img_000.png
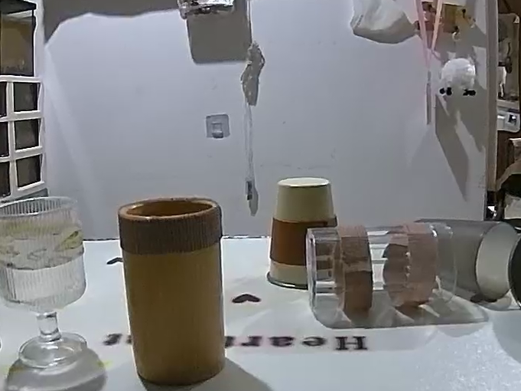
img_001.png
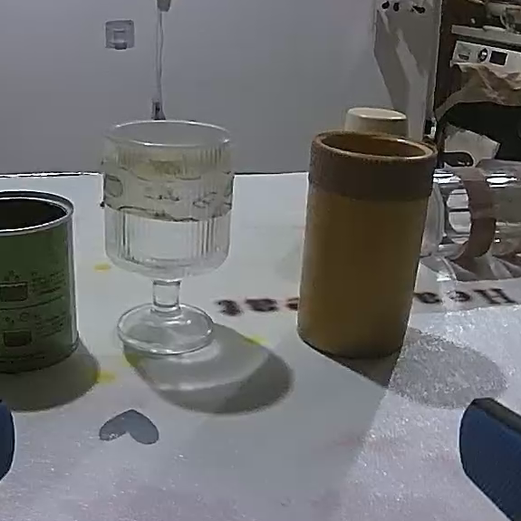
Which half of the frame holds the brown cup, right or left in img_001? right
